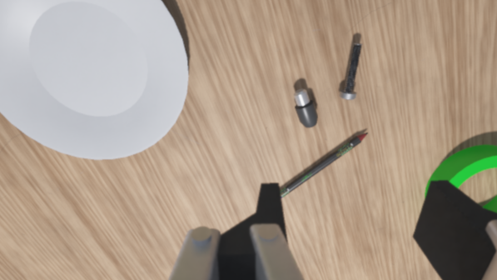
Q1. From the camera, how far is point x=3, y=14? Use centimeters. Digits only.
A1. 23.7

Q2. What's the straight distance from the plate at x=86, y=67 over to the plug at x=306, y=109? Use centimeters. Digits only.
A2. 19.7

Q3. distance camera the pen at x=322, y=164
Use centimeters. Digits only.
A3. 30.7

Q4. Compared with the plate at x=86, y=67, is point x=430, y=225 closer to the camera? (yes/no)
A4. yes

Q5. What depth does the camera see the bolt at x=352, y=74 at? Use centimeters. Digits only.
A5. 26.5

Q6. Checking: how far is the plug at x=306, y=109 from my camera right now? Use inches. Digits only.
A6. 10.6

